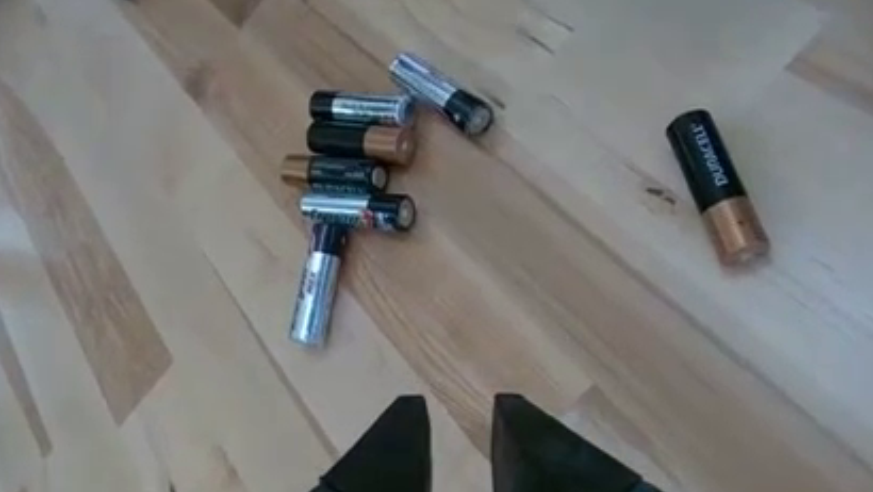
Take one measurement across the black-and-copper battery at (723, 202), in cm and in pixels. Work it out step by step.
True size ≈ 4.9 cm
Edges: (684, 114), (749, 260)
Apparent size = sqrt((749 - 684)^2 + (260 - 114)^2) = 160 px
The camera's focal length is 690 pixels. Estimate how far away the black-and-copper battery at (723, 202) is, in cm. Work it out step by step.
Depth = focal length * true size / apparent size = 690 * 4.9 / 160 = 21.1 cm
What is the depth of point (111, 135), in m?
0.397
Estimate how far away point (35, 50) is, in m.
0.473
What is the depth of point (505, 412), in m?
0.101
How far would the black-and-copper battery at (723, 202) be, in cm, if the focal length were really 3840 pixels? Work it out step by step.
Depth = focal length * true size / apparent size = 3840 * 4.9 / 160 = 117.6 cm
